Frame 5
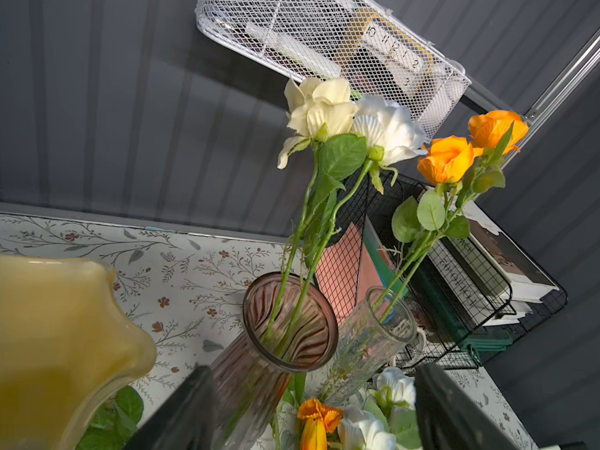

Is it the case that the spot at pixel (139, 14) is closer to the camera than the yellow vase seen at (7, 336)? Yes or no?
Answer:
No
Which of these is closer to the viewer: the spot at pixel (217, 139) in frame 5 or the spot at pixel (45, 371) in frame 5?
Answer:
The spot at pixel (45, 371) in frame 5
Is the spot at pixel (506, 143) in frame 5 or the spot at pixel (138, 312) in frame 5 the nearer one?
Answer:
The spot at pixel (506, 143) in frame 5
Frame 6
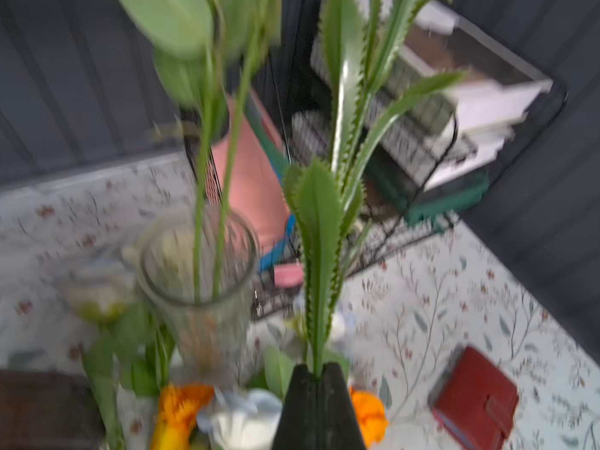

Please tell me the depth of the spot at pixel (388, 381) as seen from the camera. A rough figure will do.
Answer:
355mm
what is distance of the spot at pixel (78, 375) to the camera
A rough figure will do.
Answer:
273mm
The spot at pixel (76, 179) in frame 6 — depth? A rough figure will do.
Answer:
437mm
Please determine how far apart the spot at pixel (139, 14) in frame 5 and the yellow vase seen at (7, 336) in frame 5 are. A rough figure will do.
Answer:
370mm
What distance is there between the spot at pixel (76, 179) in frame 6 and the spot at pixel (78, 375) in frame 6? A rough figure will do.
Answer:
285mm
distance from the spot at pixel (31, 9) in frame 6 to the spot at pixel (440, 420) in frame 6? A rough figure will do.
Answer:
630mm
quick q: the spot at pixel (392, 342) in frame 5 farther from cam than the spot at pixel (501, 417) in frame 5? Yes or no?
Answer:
No
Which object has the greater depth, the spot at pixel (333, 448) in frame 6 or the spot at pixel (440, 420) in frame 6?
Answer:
The spot at pixel (440, 420) in frame 6
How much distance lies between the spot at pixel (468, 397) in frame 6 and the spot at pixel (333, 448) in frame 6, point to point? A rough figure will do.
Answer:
369mm
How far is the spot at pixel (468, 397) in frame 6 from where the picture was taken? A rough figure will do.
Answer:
338mm
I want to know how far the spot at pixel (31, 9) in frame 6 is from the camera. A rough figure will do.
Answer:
313mm
